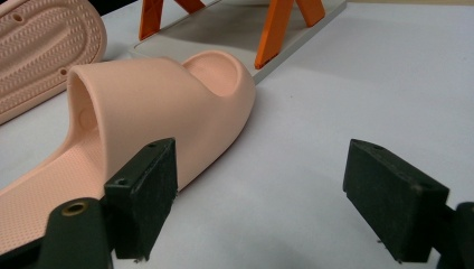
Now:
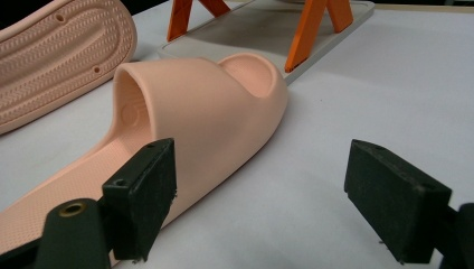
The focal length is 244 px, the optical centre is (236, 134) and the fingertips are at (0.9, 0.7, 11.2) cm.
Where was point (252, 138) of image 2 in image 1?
[216, 138]
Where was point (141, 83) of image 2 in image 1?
[89, 86]
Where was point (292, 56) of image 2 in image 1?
[261, 52]
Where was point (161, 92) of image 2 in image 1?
[112, 95]
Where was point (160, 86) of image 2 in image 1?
[111, 89]
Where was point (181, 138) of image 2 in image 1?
[135, 142]
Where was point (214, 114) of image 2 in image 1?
[172, 116]
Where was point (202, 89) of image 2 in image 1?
[160, 90]
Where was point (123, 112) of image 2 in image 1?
[81, 117]
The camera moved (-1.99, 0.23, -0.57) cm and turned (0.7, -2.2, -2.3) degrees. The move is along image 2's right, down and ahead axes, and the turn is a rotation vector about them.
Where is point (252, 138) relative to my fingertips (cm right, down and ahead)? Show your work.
Match in image 1: (216, 138)
Lens distortion: small
With the camera's turn undone = (216, 138) rotated by (-0.7, 2.2, 2.3) degrees = (225, 140)
Shift in x = 225 − 252 = -27 px
Pixels from centre = 225 − 236 = -11 px
Depth = (focal length × move right − pixels from centre × move ahead) ÷ shift = (244 × (-1.99) − (-11) × (-0.57)) ÷ (-27) = (-485.56 − 6.27) ÷ (-27) = -491.83 ÷ (-27) = 18.2 cm
Right of the camera = (x − centre x) × depth ÷ focal length = (252 − 236) × 18.2 ÷ 244 = 1.2 cm
Down from the camera = (y − centre y) × depth ÷ focal length = (138 − 134) × 18.2 ÷ 244 = 0.3 cm
From the fingertips = (right, down, depth) − fingertips = (1.2, 0.3, 18.2) − (0.9, 0.7, 11.2) = (0.3, -0.4, 7.0) cm
Is that point where the fingertips would close? no
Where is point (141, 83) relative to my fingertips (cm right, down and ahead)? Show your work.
Match in image 1: (89, 86)
Lens distortion: small
With the camera's turn undone = (89, 86) rotated by (-0.7, 2.2, 2.3) degrees = (104, 85)
Shift in x = 104 − 141 = -37 px
Pixels from centre = 104 − 236 = -132 px
Depth = (focal length × move right − pixels from centre × move ahead) ÷ shift = (244 × (-1.99) − (-132) × (-0.57)) ÷ (-37) = (-485.56 − 75.24) ÷ (-37) = -560.8 ÷ (-37) = 15.2 cm
Right of the camera = (x − centre x) × depth ÷ focal length = (141 − 236) × 15.2 ÷ 244 = -5.9 cm
Down from the camera = (y − centre y) × depth ÷ focal length = (83 − 134) × 15.2 ÷ 244 = -3.2 cm
From the fingertips = (right, down, depth) − fingertips = (-5.9, -3.2, 15.2) − (0.9, 0.7, 11.2) = (-6.8, -3.9, 4.0) cm
Is that point where the fingertips would close? no
